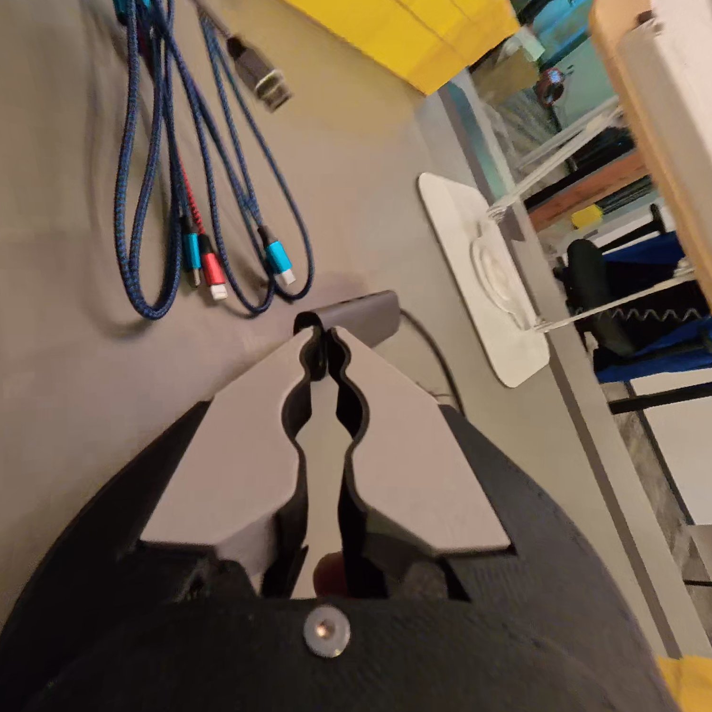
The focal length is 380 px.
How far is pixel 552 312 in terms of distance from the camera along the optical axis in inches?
22.20

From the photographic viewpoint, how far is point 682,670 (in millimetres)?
289

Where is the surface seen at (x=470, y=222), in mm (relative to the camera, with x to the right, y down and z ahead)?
(121, -144, 434)

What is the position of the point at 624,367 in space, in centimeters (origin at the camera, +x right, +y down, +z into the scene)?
(122.3, 5.7, 188.4)

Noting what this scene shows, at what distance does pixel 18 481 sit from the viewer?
0.103 metres

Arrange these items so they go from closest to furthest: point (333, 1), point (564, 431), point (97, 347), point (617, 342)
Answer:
point (97, 347), point (333, 1), point (564, 431), point (617, 342)

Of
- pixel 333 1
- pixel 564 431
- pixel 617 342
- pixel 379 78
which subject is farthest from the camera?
pixel 617 342

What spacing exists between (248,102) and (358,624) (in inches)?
10.89

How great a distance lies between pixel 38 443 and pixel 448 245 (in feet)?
1.143

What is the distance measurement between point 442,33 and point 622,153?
172.9 centimetres

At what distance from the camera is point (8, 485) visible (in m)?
0.101

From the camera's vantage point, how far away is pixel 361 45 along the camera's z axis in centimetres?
37.7

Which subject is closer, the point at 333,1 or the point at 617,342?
the point at 333,1

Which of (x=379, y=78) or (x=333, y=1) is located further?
(x=379, y=78)

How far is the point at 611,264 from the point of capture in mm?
1965

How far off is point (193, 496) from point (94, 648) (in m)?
0.026

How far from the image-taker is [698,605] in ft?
10.981

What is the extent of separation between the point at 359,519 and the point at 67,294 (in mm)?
131

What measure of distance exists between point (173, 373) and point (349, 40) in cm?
37.5

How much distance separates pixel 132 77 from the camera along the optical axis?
147 mm

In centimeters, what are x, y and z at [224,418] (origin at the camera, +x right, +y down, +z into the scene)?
(-3.1, 1.5, 8.7)

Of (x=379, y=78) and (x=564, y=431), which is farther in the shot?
(x=564, y=431)

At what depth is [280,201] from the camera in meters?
0.230
